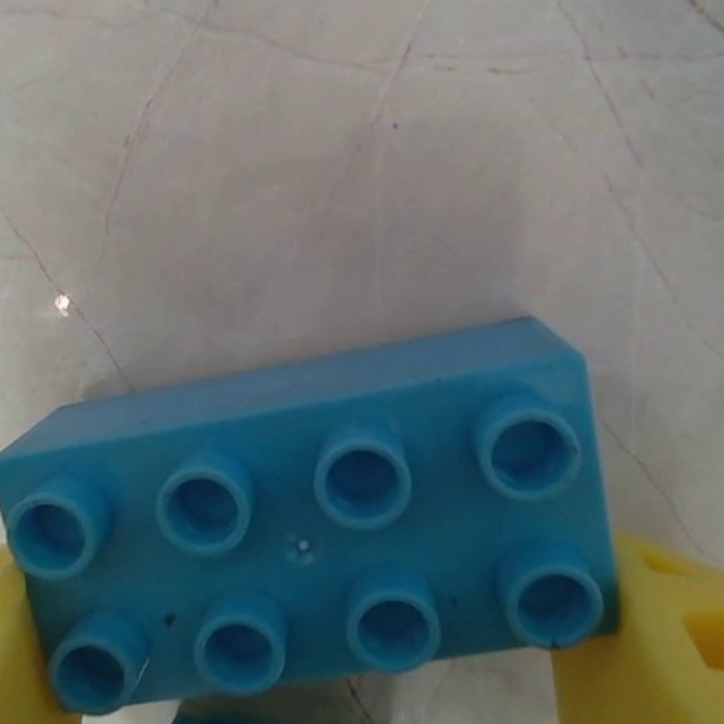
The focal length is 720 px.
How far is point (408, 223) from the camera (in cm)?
9.0
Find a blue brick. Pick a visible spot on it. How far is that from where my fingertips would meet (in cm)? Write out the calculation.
Where the fingertips would meet: at (319, 582), depth ≈ 9.3 cm
Blue brick: at (386, 509), depth ≈ 7.0 cm
Ahead = object depth - fingertip depth = 7.0 - 9.3 = -2.3 cm
Right of the fingertips ≈ 0.6 cm
Down from the fingertips ≈ -1.6 cm
Straight-line distance = √(ahead² + right² + down²) = √((-2.3)² + 0.6² + (-1.6)²) = 2.9 cm
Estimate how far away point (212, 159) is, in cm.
9.2
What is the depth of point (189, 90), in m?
0.091
